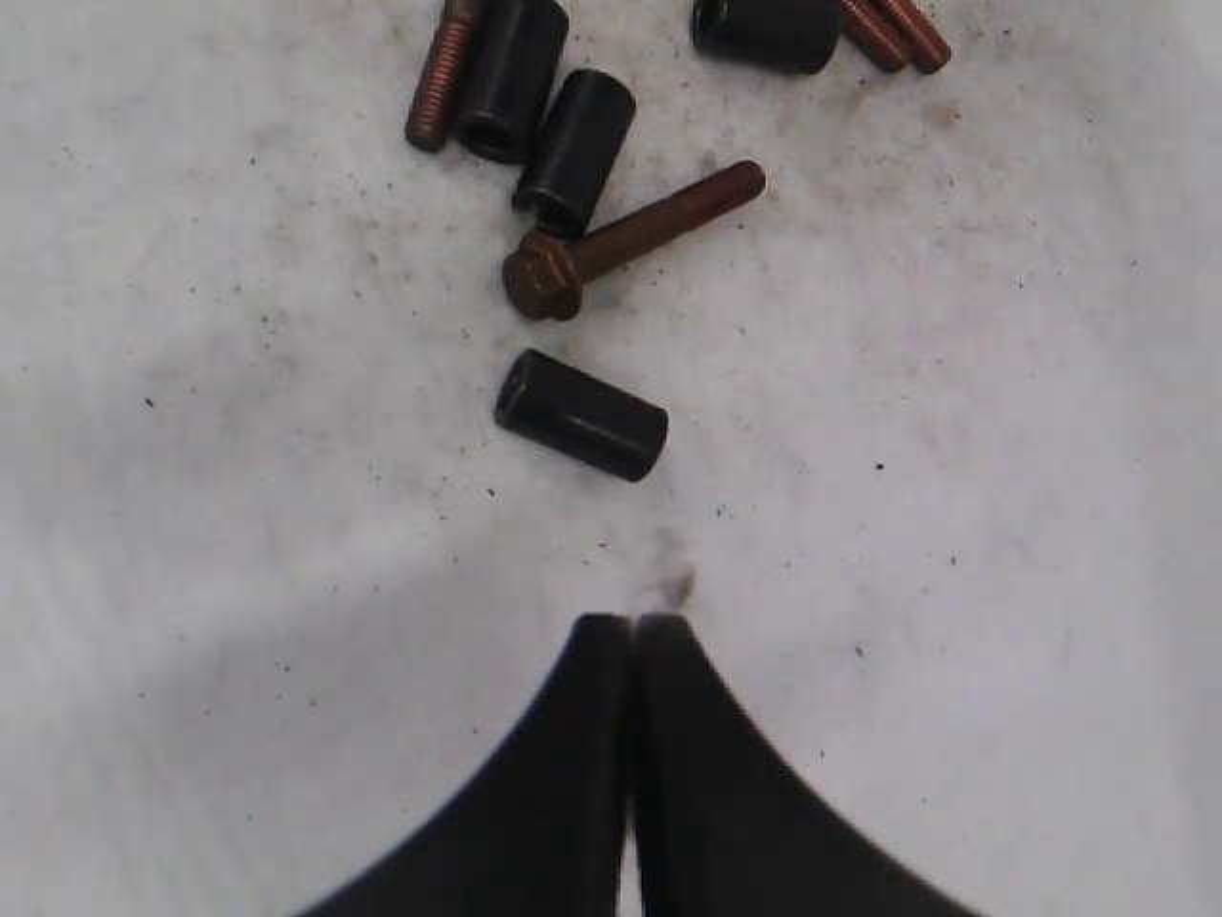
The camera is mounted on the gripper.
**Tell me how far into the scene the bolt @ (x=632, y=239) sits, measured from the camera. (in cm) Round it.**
21 cm.

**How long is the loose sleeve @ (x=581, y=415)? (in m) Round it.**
0.04 m.

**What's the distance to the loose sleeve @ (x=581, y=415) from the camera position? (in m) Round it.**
0.19 m.

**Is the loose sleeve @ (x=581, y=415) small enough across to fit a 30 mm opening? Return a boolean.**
True

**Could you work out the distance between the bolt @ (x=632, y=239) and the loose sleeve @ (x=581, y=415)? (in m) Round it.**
0.05 m.

